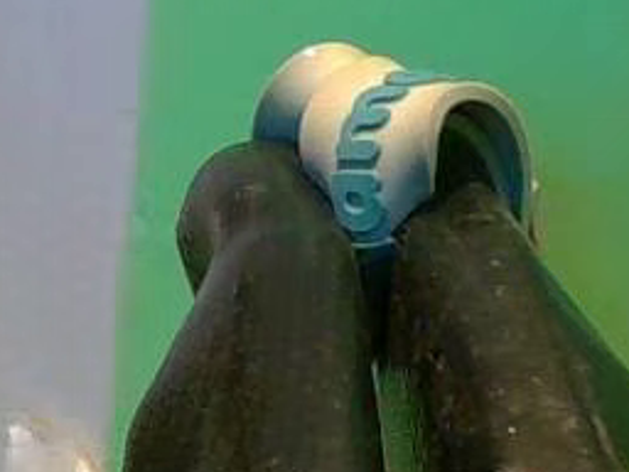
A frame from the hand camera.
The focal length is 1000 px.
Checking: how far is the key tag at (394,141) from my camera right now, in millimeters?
87 millimetres
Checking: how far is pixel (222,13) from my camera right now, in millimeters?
171 millimetres
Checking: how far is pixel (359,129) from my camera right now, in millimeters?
89 millimetres
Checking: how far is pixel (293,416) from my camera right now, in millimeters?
64 millimetres
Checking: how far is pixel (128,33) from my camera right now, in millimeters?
189 millimetres
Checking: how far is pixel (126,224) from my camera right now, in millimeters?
202 millimetres
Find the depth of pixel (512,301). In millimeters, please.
72 millimetres
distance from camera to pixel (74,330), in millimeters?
219 millimetres
